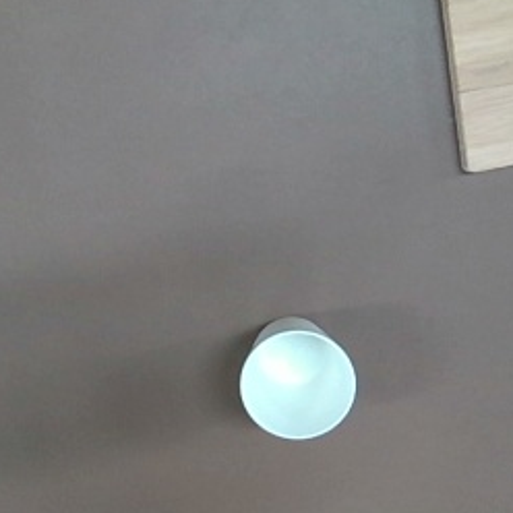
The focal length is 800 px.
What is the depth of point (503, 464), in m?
0.635
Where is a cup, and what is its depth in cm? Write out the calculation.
Location: (296, 379)
Edge pixels: (255, 341), (337, 423)
Apparent size = sqrt((337 - 255)^2 + (423 - 341)^2) = 116 px
True size ≈ 8.0 cm
Distance from the camera = focal length * true size / apparent size = 800 * 8.0 / 116 = 55.2 cm
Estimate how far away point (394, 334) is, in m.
0.608
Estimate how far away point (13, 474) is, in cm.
64.3
